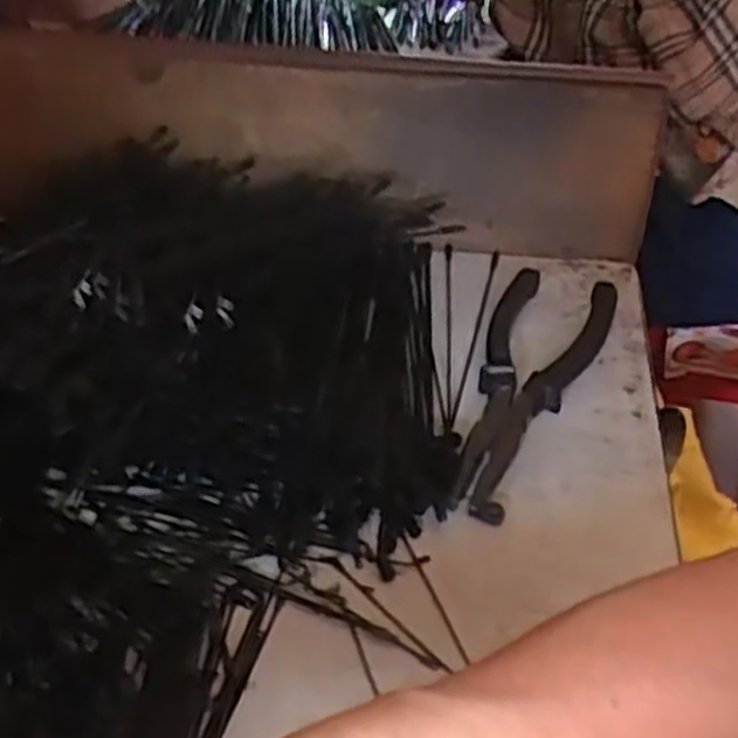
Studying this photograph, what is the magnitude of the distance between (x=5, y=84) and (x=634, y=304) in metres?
0.385

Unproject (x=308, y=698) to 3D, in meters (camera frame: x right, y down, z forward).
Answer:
(-0.022, 0.121, 0.342)

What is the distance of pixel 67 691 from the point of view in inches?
13.32

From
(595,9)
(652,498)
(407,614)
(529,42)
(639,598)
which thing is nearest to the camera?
(639,598)

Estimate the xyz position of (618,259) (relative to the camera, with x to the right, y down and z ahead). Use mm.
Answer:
(155, -68, 571)

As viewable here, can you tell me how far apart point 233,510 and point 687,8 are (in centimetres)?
52.3

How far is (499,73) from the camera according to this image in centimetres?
51.9

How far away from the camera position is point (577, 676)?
25.7 cm

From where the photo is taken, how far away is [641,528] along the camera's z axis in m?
0.401

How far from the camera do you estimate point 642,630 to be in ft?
0.888

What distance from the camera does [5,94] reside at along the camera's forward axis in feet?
1.837

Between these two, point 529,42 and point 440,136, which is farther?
point 529,42

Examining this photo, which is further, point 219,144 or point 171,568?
point 219,144

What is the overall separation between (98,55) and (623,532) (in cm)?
38.5

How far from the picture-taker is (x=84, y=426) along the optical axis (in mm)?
394

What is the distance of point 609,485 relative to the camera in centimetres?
42.3

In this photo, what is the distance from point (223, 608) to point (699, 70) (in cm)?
56.2

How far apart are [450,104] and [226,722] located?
1.152 feet

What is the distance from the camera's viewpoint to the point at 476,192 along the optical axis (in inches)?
21.97

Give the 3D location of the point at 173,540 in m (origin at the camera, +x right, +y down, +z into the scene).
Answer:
(-0.081, 0.072, 0.397)

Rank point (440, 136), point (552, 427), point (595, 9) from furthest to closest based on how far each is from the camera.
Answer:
1. point (595, 9)
2. point (440, 136)
3. point (552, 427)

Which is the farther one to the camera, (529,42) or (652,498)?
(529,42)
